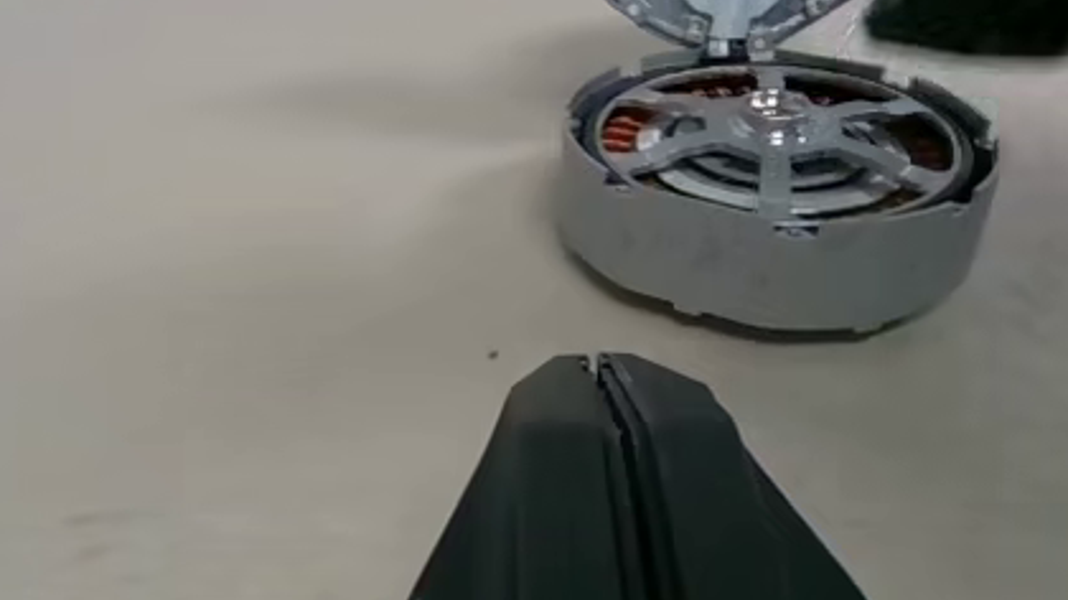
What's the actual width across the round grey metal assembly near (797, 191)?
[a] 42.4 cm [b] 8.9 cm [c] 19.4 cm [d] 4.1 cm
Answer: b
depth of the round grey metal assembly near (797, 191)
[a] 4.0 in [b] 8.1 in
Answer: b
